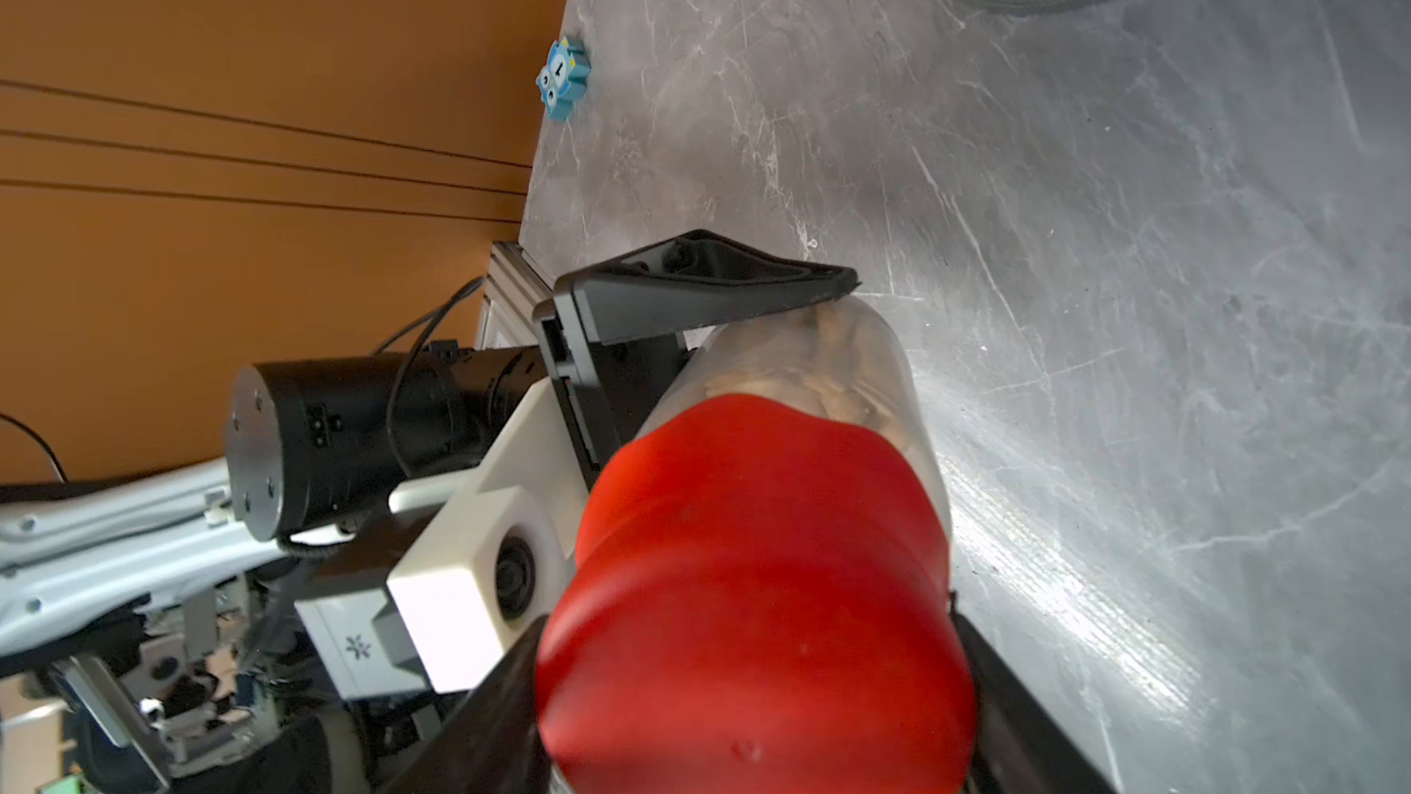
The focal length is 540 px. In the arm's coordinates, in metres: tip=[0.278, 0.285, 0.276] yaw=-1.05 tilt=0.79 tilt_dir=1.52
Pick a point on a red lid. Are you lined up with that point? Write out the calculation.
Red lid: pixel (747, 617)
Spot straight below the gripper: (753, 644)
Gap right in the image ≈ 0.016 m
Gap up in the image ≈ 0.020 m
Image right, in the arm's axes = (cos(yaw), sin(yaw)) = (cos(-1.05), sin(-1.05)) = (0.498, -0.867)
Image up, in the arm's axes = (-sin(yaw), cos(yaw)) = (0.867, 0.498)
Move = gap right * image right + gap up * image up = 0.016 * (0.498, -0.867) + 0.020 * (0.867, 0.498) = (0.025, -0.004) m
New position = tip + move = (0.278, 0.285) + (0.025, -0.004) = (0.303, 0.281) m
Distance to move = sqrt(0.025^2 + (-0.004)^2) = 0.025 m
Lined up (within 0.02 m)? 0.025 >= 0.02, so no
